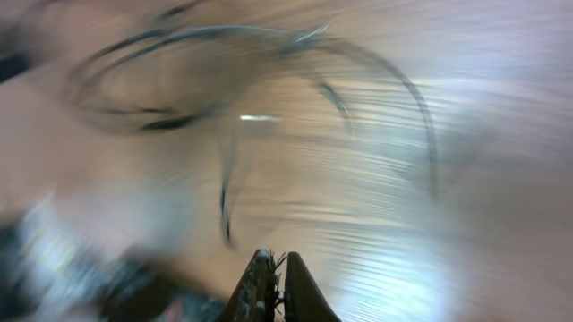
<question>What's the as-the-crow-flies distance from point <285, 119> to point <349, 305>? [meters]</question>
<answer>That's roughly 0.261 meters.</answer>
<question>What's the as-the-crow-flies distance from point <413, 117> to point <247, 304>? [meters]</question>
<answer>That's roughly 0.303 meters.</answer>
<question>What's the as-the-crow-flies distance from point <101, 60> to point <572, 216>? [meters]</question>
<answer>That's roughly 0.733 meters.</answer>
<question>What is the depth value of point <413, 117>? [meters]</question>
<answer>Roughly 0.314 meters.</answer>
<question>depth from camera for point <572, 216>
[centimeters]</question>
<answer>26.2 centimeters.</answer>
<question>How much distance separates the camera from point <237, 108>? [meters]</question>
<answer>Point <237, 108> sits about 0.424 meters away.</answer>
